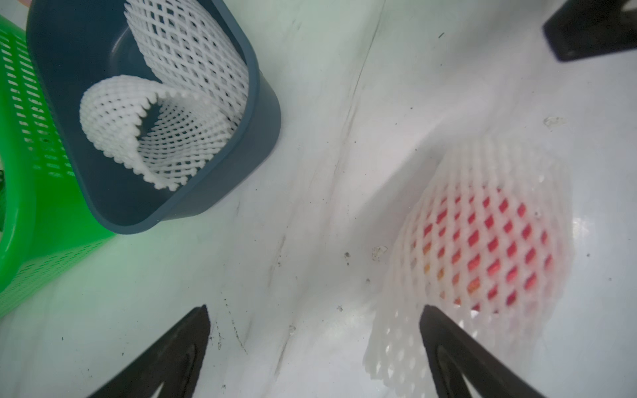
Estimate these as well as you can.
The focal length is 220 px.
Distance and direction, both horizontal and vertical, from the gripper's aim to the blue bin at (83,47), in inches?
=> left by 9.5 and up by 4.4
How far must I push the gripper forward so the fingertips line up with the blue bin, in inches?
=> 8.2
